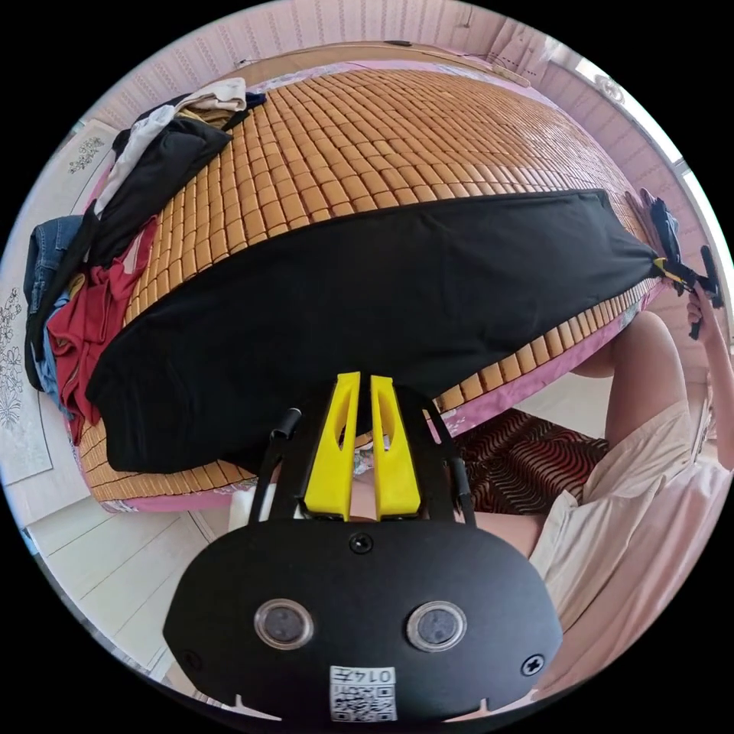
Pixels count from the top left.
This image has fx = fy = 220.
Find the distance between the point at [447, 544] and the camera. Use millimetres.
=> 44 millimetres
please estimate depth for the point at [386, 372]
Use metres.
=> 0.167 metres
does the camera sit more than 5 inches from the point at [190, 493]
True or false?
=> true
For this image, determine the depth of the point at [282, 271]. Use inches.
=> 6.3 inches
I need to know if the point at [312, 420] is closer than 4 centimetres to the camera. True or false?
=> false
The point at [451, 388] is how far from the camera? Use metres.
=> 0.178 metres
